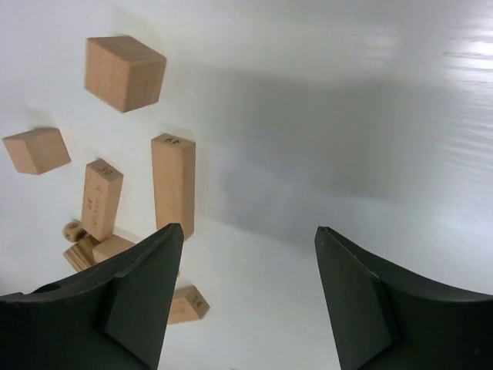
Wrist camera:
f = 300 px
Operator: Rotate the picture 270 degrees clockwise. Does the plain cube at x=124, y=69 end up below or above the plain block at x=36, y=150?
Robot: Above
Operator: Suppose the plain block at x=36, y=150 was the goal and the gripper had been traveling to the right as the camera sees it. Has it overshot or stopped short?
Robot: Overshot
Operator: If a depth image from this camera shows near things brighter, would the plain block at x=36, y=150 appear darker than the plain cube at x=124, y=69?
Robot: Yes
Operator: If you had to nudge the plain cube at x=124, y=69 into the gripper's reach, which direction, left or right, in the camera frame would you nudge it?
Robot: Right
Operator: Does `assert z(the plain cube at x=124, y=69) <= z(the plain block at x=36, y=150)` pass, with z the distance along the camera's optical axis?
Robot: Yes
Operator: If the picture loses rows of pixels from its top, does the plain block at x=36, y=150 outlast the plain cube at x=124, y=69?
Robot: Yes
